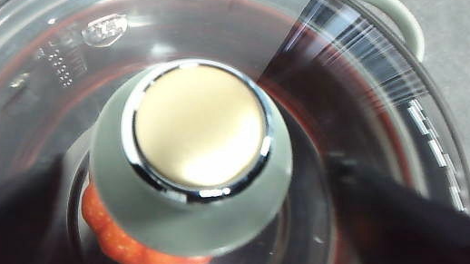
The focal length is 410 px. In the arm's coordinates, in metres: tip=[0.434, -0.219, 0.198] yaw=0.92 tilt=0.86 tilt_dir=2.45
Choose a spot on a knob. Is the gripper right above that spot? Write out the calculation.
Knob: pixel (199, 153)
Going straight down, the gripper lands at: (196, 164)
Error right in the picture ≈ 0.001 m
Error up in the picture ≈ -0.001 m
Picture right, in the arm's axes = (cos(yaw), sin(yaw)) = (cos(0.92), sin(0.92)) = (0.606, 0.796)
Picture up, in the arm's axes = (-sin(yaw), cos(yaw)) = (-0.796, 0.606)
Move = error right × picture right + error up × picture up = 0.001 × (0.606, 0.796) + (-0.001) × (-0.796, 0.606) = (0.001, 0.000) m
New position = tip + move = (0.434, -0.219) + (0.001, 0.000) = (0.435, -0.219) m
Distance to move = √(0.001² + 0.000²) = 0.001 m
Lined up (within 0.02 m)? 0.001 < 0.02, so yes
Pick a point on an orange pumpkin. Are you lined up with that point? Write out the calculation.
Orange pumpkin: pixel (131, 251)
Going straight down, the gripper lands at: (196, 164)
Error right in the picture ≈ -0.012 m
Error up in the picture ≈ -0.034 m
Picture right, in the arm's axes = (cos(yaw), sin(yaw)) = (cos(0.92), sin(0.92)) = (0.606, 0.796)
Picture up, in the arm's axes = (-sin(yaw), cos(yaw)) = (-0.796, 0.606)
Move = error right × picture right + error up × picture up = -0.012 × (0.606, 0.796) + (-0.034) × (-0.796, 0.606) = (0.020, -0.030) m
New position = tip + move = (0.434, -0.219) + (0.020, -0.030) = (0.454, -0.249) m
Distance to move = √(0.020² + (-0.030)²) = 0.036 m
Lined up (within 0.02 m)? 0.036 ≥ 0.02, so no
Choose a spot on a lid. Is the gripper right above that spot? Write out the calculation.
Lid: pixel (36, 63)
Going straight down, the gripper lands at: (196, 164)
Error right in the picture ≈ -0.076 m
Error up in the picture ≈ 0.065 m
Picture right, in the arm's axes = (cos(yaw), sin(yaw)) = (cos(0.92), sin(0.92)) = (0.606, 0.796)
Picture up, in the arm's axes = (-sin(yaw), cos(yaw)) = (-0.796, 0.606)
Move = error right × picture right + error up × picture up = -0.076 × (0.606, 0.796) + 0.065 × (-0.796, 0.606) = (-0.098, -0.021) m
New position = tip + move = (0.434, -0.219) + (-0.098, -0.021) = (0.336, -0.240) m
Distance to move = √((-0.098)² + (-0.021)²) = 0.100 m
Lined up (within 0.02 m)? 0.100 ≥ 0.02, so no
